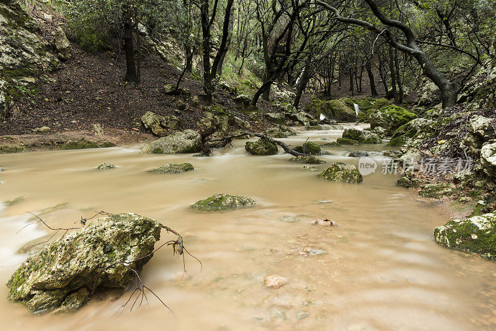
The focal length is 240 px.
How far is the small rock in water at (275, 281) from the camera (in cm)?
177.1
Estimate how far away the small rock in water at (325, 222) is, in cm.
274.8
